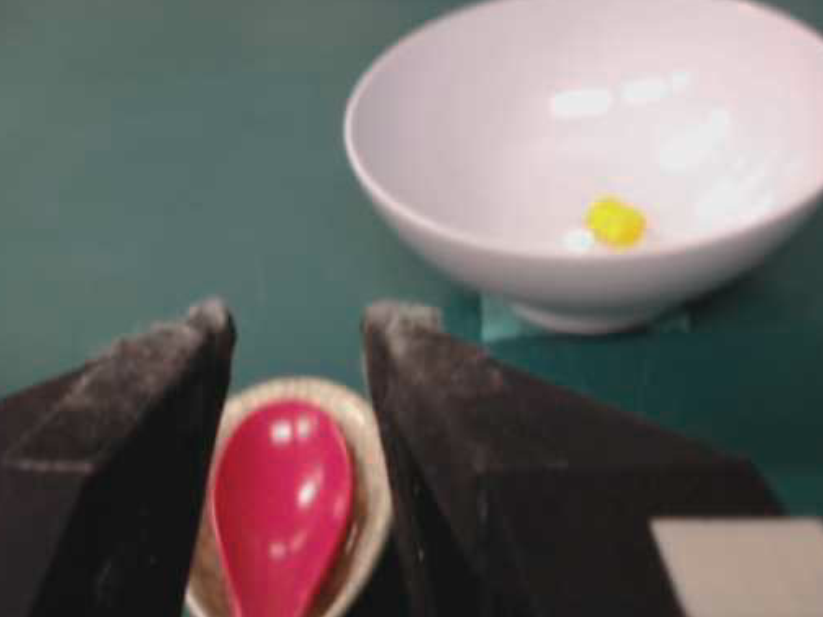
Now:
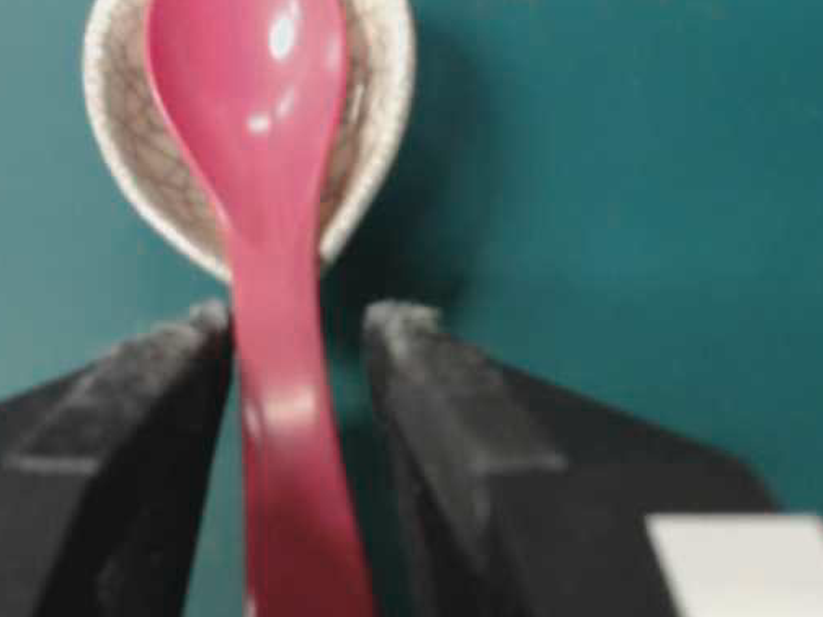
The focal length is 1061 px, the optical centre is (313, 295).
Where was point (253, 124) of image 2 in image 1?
[274, 550]
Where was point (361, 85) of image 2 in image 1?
[356, 528]
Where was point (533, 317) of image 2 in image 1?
out of view
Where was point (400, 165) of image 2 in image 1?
[388, 586]
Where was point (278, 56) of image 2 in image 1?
[302, 498]
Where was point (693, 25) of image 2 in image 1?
hidden
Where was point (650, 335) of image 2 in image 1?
out of view
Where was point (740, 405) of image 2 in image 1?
out of view
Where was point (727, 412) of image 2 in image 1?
out of view
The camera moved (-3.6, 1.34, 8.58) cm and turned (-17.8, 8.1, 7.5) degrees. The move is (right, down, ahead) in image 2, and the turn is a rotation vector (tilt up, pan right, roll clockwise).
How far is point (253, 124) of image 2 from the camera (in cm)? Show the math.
In image 1: (274, 550)
Lens distortion: small
Without the rotation = (274, 550) rotated by (17.8, -8.1, -7.5) degrees = (136, 230)
Parallax in x = 136 - 253 = -117 px
Pixels from centre = 136 - 313 = -177 px
Depth = (focal length · move right - pixels from centre · move ahead) / parallax = (1061 · (-3.6) - (-177) · 8.58) / (-117) = (-3819.6 - (-1518.66)) / (-117) = -2300.94 / (-117) = 19.7 cm
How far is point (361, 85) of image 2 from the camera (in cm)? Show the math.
In image 1: (356, 528)
Lens distortion: small
Without the rotation = (356, 528) rotated by (17.8, -8.1, -7.5) degrees = (214, 197)
Parallax in x = 214 - 361 = -147 px
Pixels from centre = 214 - 313 = -99 px
Depth = (focal length · move right - pixels from centre · move ahead) / parallax = (1061 · (-3.6) - (-99) · 8.58) / (-147) = (-3819.6 - (-849.42)) / (-147) = -2970.18 / (-147) = 20.2 cm
